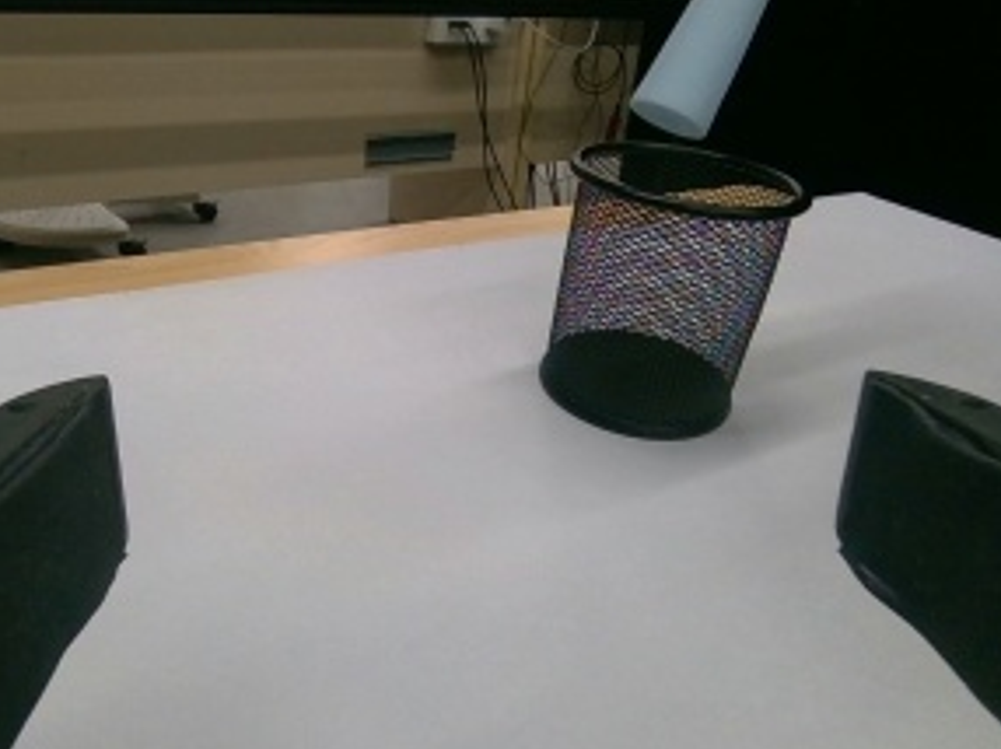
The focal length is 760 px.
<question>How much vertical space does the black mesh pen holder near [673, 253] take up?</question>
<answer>Roughly 3.8 inches.</answer>
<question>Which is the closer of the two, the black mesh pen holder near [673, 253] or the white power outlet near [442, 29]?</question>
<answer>The black mesh pen holder.</answer>
